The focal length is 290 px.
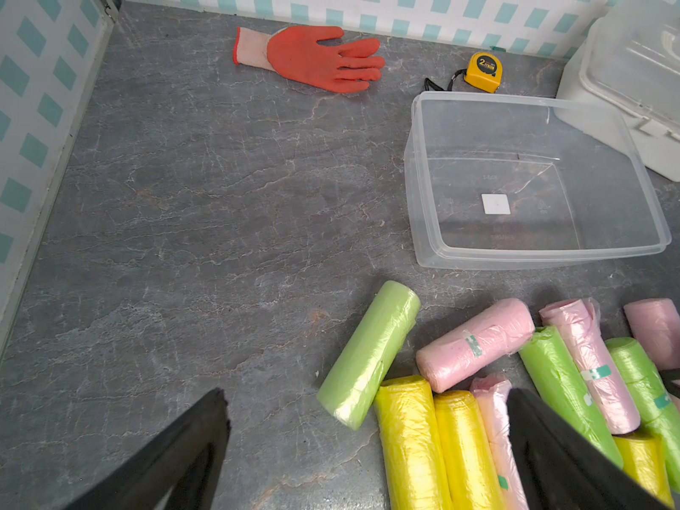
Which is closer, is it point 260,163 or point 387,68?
point 260,163

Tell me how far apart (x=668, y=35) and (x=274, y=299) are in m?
0.635

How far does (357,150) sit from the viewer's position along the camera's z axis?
16.18 inches

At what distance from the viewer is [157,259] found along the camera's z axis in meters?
0.349

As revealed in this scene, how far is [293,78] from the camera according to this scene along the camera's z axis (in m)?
0.427

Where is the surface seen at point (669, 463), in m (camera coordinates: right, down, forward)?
(0.360, 0.214, 0.286)

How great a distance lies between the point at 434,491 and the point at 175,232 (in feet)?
1.233

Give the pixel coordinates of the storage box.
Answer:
[526, 260]

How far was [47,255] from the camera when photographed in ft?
1.124

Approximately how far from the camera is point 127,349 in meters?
0.320

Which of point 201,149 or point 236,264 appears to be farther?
point 201,149

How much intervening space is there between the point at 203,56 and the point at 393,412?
20.41 inches

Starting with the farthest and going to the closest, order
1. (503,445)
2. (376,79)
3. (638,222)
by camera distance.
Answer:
(376,79)
(638,222)
(503,445)

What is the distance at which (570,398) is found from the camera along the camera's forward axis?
0.288m

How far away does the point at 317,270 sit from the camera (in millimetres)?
357

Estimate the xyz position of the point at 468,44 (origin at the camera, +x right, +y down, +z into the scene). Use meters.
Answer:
(0.254, -0.387, 0.530)

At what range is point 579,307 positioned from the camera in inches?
12.41

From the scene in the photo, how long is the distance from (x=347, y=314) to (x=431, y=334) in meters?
0.105
